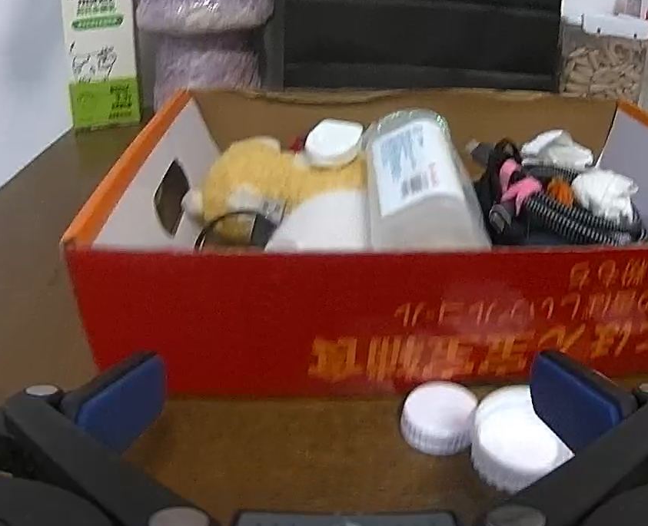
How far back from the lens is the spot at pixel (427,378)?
approximately 22.1 centimeters
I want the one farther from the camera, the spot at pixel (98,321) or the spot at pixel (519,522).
the spot at pixel (98,321)
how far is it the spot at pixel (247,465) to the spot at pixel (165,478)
approximately 3.1 centimeters
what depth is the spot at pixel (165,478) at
approximately 19.3 centimeters
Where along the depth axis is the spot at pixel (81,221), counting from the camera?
approximately 20.2 centimeters
